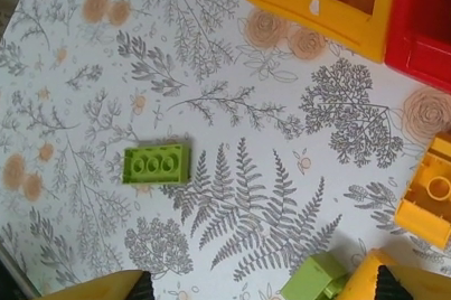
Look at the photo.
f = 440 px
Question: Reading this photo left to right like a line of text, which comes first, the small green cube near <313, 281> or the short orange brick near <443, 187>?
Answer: the small green cube

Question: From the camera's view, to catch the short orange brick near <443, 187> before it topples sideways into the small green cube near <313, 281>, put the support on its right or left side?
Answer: left

